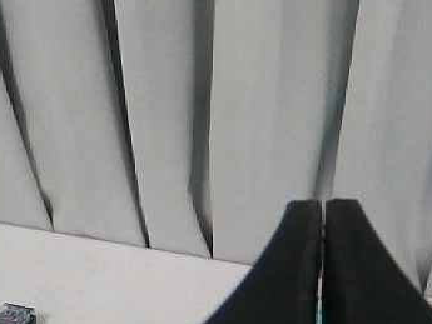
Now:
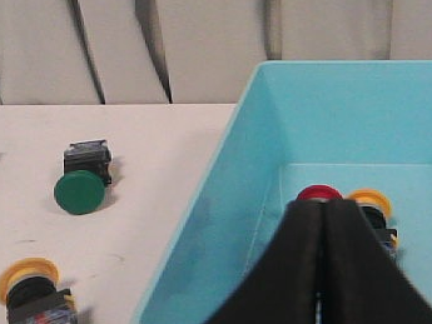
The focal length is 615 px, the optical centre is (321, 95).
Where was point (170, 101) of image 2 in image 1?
[211, 257]
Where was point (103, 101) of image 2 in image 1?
[148, 246]
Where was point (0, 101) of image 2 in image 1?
[53, 230]
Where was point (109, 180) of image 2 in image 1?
out of view
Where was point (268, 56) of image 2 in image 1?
hidden
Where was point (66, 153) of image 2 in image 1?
out of view
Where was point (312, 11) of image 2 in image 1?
hidden
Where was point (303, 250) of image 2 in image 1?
on the gripper
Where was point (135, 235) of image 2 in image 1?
out of view
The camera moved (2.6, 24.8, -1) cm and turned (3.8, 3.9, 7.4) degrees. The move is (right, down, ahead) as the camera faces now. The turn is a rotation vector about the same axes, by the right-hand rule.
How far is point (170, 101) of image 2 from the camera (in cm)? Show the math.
Same point in image 1: (211, 257)
Lens distortion: small
Without the rotation = (211, 257) rotated by (-3.8, -3.9, -7.4) degrees = (190, 320)
Shift in y = 320 - 101 = 219 px
Pixels from centre = 320 - 95 = 225 px
Depth = (focal length · move down - pixels from centre · move ahead) / shift = (615 · 24.8 - 225 · (-1)) / 219 = (15252 - (-225)) / 219 = 15477 / 219 = 70.7 cm
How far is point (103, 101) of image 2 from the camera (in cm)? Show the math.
Same point in image 1: (148, 246)
Lens distortion: small
Without the rotation = (148, 246) rotated by (-3.8, -3.9, -7.4) degrees = (123, 319)
Shift in y = 319 - 101 = 218 px
Pixels from centre = 319 - 95 = 224 px
Depth = (focal length · move down - pixels from centre · move ahead) / shift = (615 · 24.8 - 224 · (-1)) / 218 = (15252 - (-224)) / 218 = 15476 / 218 = 71.0 cm
